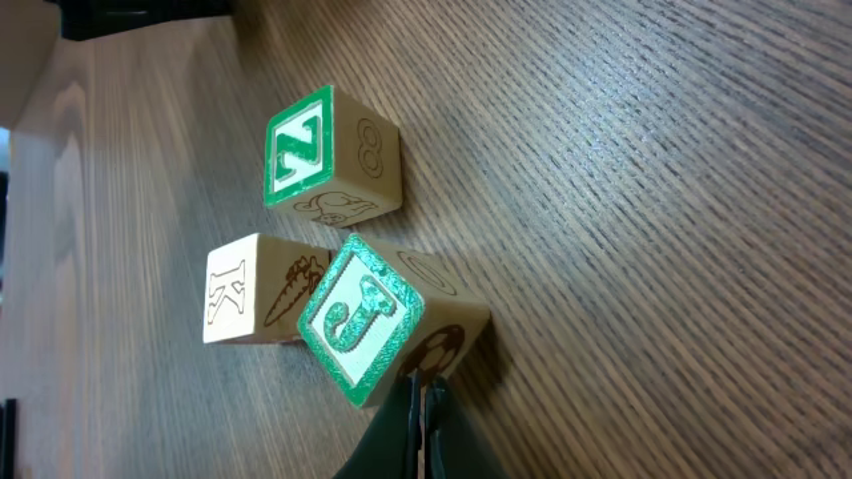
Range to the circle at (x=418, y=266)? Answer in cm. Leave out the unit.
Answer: 10.5
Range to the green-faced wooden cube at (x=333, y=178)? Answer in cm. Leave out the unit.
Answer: 11.3
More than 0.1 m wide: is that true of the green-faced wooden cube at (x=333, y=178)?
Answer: No.
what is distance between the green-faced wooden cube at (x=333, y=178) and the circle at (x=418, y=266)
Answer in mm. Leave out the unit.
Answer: 33
